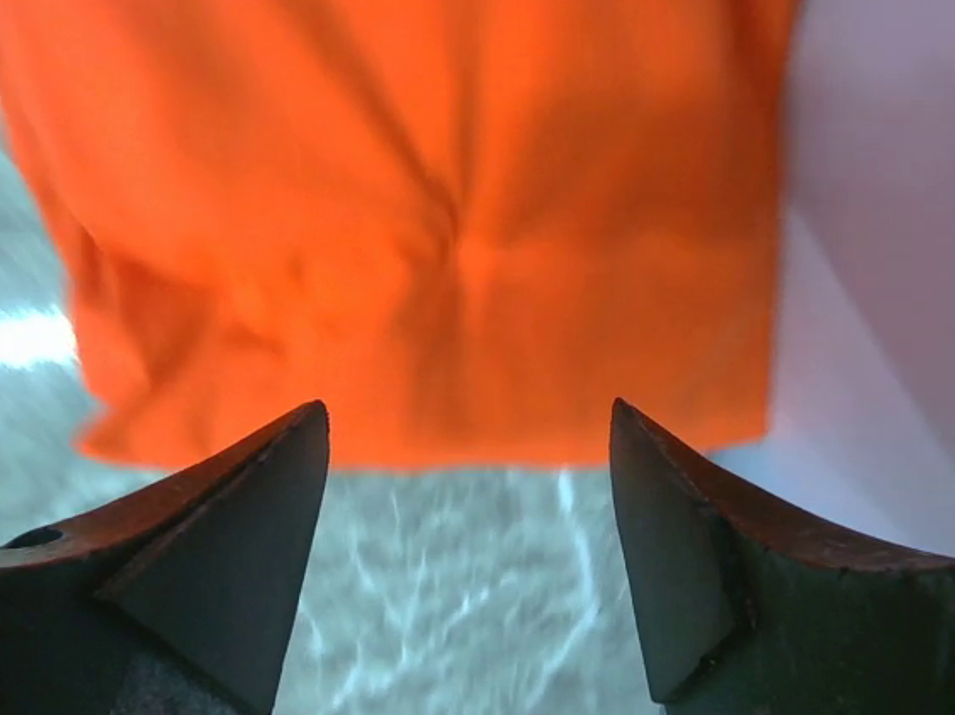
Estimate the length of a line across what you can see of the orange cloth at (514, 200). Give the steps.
Actual size ≈ 21.6 cm
Edges: (38, 200), (775, 200)
Size in the image = 775 - 38 = 737 px
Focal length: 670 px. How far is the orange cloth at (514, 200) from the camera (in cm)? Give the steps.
Depth = focal length * actual size / size in the image = 670 * 21.6 / 737 = 19.6 cm
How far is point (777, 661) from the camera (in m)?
0.062
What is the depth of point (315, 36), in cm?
16.0
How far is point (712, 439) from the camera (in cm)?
22.9
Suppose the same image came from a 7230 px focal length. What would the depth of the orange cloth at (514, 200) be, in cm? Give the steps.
Depth = focal length * actual size / size in the image = 7230 * 21.6 / 737 = 211.9 cm
